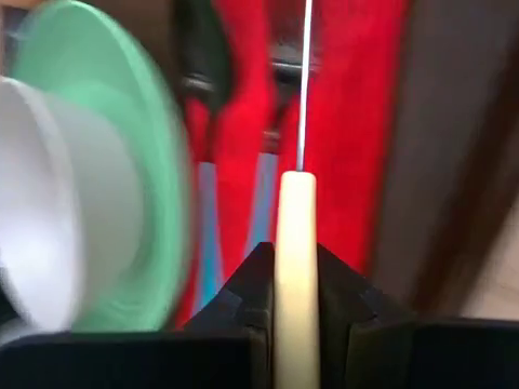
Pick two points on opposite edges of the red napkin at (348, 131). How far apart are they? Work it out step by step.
Actual size ~ 3.6 cm
Endpoints: (307, 126), (387, 136)
Size in the image = sqrt((387 - 307)**2 + (136 - 126)**2) = 81 px
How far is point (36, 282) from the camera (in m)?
0.276
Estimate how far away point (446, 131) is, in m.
0.131
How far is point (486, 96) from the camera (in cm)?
12.1
